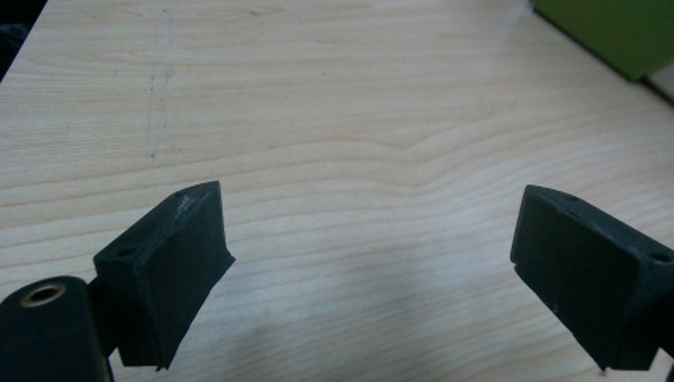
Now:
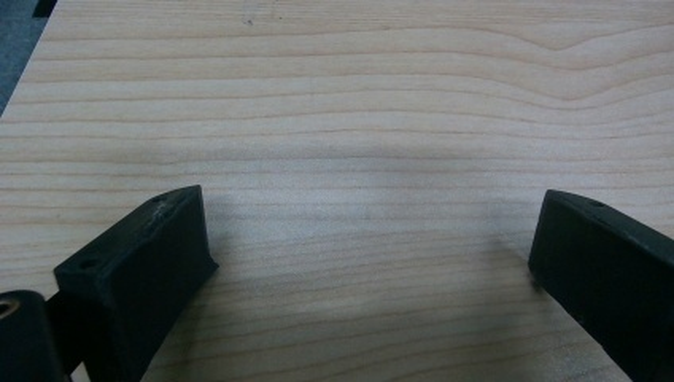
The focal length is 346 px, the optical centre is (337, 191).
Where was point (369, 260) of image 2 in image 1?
[270, 353]
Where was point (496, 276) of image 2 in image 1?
[378, 344]
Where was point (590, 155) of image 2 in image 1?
[439, 227]
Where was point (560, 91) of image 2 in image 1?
[411, 180]
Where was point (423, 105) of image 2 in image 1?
[306, 208]
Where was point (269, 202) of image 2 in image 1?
hidden
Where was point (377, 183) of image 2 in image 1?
[272, 282]
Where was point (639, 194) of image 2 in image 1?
[477, 253]
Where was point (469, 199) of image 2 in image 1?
[350, 282]
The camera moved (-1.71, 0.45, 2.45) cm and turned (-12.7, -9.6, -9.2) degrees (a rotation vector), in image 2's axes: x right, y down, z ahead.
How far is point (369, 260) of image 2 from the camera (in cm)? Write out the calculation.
Match in image 1: (270, 353)
Lens distortion: small
Without the rotation = (270, 353) rotated by (12.7, 9.6, 9.2) degrees = (315, 258)
Parallax in x = 315 - 369 = -54 px
Pixels from centre = 315 - 337 = -22 px
Depth = (focal length * move right - pixels from centre * move ahead) / parallax = (346 * (-1.71) - (-22) * 2.45) / (-54) = (-591.66 - (-53.9)) / (-54) = -537.76 / (-54) = 10.0 cm
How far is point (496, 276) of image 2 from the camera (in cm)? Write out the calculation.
Match in image 1: (378, 344)
Lens distortion: small
Without the rotation = (378, 344) rotated by (12.7, 9.6, 9.2) degrees = (415, 271)
Parallax in x = 415 - 496 = -81 px
Pixels from centre = 415 - 337 = 78 px
Depth = (focal length * move right - pixels from centre * move ahead) / parallax = (346 * (-1.71) - 78 * 2.45) / (-81) = (-591.66 - 191.1) / (-81) = -782.76 / (-81) = 9.7 cm
